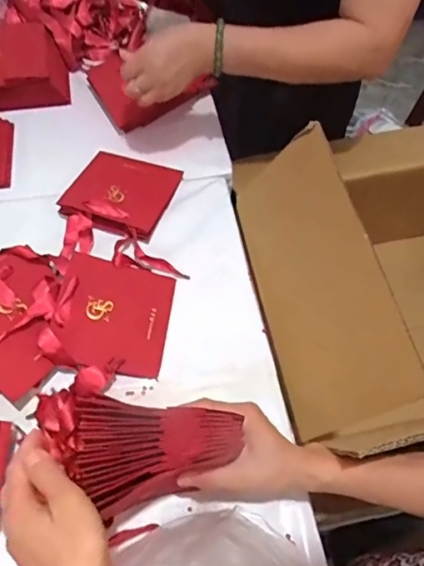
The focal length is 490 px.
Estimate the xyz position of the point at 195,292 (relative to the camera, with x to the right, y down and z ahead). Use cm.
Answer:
(-2.2, 1.2, 65.0)

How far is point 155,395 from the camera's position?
58.6 centimetres

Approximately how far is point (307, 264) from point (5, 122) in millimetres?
545

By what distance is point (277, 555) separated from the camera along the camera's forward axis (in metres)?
0.456

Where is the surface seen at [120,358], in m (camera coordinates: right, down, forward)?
(-0.108, 0.088, 0.582)

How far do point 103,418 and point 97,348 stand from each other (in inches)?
6.15

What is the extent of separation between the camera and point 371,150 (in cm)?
76.3

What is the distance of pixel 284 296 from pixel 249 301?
0.046 metres

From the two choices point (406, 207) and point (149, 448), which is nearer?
point (149, 448)

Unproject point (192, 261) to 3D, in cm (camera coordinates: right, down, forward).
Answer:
(-2.6, -3.0, 67.0)

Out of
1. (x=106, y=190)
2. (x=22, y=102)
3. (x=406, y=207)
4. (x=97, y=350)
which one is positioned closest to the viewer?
(x=97, y=350)

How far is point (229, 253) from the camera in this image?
26.71 inches

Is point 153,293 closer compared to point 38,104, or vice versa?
point 153,293

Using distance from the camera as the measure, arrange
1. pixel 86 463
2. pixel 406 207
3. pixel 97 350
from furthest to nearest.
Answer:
pixel 406 207
pixel 97 350
pixel 86 463

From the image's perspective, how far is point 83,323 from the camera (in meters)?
0.588

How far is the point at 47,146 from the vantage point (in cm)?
77.4

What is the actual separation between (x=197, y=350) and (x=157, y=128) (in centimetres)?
42.3

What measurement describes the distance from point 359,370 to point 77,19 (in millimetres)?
747

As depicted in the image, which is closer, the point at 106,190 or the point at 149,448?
the point at 149,448

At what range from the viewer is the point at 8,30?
0.819 meters

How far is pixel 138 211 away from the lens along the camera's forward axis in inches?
27.42

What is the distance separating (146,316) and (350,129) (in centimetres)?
95.0

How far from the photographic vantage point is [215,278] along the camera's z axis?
659 millimetres
